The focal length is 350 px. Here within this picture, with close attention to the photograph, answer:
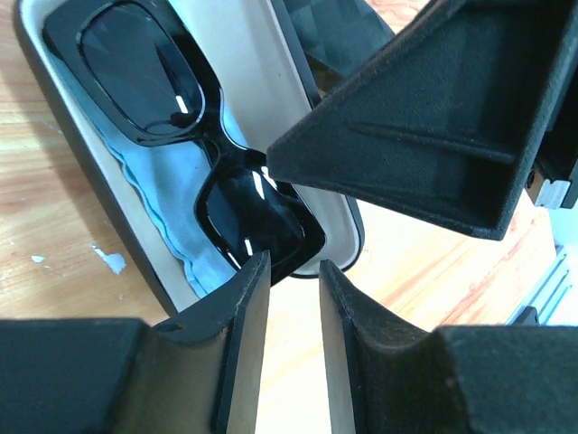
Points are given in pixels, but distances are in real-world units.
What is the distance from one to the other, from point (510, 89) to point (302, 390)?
0.663 ft

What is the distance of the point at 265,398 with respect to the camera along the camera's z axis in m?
0.206

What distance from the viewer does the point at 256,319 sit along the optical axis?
0.100 m

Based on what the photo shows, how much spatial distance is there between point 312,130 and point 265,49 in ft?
0.210

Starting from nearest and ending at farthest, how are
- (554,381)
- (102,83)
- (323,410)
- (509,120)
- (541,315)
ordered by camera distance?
(554,381)
(509,120)
(102,83)
(323,410)
(541,315)

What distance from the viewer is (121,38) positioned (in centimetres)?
13.4

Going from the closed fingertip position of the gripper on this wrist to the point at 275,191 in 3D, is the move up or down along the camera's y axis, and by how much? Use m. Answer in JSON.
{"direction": "up", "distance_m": 0.032}

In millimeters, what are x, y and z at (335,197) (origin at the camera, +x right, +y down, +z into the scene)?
(19, -10, 161)

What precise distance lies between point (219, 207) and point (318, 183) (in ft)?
0.174

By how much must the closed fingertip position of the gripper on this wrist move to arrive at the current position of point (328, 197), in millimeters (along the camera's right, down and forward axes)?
(16, -29, 14)

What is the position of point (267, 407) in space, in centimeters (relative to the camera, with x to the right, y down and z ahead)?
(-1.6, 11.0, 20.7)

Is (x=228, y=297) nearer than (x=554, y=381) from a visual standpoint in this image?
No

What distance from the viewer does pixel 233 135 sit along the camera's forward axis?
16.6 centimetres

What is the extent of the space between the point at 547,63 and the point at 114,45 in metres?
0.142

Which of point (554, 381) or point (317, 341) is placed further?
point (317, 341)

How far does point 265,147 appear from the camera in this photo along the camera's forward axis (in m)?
0.174

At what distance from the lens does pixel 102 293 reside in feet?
0.513

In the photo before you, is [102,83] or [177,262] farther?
[177,262]

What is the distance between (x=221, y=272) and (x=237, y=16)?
0.119 metres

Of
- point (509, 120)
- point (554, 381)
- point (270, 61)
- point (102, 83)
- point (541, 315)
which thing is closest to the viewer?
point (554, 381)

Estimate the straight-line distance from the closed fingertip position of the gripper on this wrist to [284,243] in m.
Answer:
0.022

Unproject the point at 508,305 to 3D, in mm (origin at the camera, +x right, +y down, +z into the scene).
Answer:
(271, 107, 441)

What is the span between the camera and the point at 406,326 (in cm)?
7.6

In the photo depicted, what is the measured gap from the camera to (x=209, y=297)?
9.6 cm

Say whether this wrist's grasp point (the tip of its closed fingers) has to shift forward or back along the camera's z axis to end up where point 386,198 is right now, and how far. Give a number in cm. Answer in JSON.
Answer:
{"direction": "back", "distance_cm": 3.7}

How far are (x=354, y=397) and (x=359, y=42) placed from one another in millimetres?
219

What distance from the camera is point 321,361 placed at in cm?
23.6
